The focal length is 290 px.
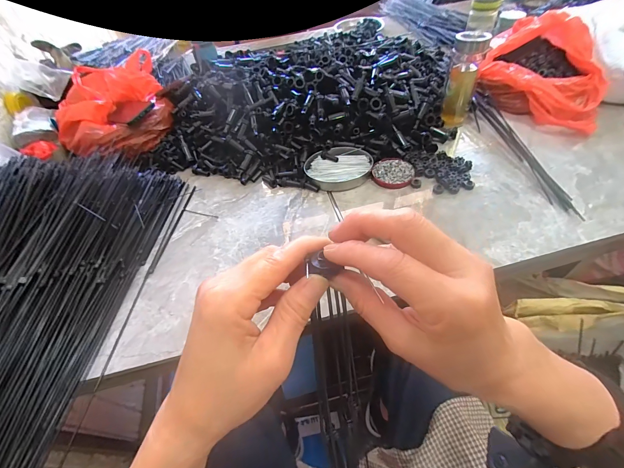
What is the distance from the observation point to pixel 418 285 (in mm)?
149

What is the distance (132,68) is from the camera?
734mm

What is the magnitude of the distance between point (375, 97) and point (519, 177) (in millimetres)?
316

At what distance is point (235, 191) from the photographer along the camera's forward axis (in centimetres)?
60.3

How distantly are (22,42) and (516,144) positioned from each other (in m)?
1.230

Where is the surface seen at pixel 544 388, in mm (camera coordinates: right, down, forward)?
(145, 96, 183)

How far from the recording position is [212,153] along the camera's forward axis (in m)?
0.669

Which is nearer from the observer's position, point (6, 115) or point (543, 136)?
point (543, 136)

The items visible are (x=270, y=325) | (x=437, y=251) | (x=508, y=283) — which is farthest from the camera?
(x=508, y=283)

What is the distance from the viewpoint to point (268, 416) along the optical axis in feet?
1.560

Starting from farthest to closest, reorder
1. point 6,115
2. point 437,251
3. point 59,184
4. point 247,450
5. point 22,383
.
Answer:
1. point 6,115
2. point 59,184
3. point 247,450
4. point 22,383
5. point 437,251

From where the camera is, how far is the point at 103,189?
531 millimetres

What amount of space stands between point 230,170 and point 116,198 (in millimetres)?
217

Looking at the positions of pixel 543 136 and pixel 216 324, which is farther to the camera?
pixel 543 136

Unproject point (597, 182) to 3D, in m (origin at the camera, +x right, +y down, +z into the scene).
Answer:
(0.511, -0.093, 0.527)

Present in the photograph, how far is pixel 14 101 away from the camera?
69.7cm

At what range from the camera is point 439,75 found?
704mm

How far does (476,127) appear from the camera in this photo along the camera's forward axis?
2.178 ft

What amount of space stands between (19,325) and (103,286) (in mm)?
100

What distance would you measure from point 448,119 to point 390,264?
25.27 inches

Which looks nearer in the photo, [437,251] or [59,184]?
[437,251]

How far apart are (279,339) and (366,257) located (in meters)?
0.069

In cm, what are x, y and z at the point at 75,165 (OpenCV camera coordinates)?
(-45.2, -13.1, 56.4)
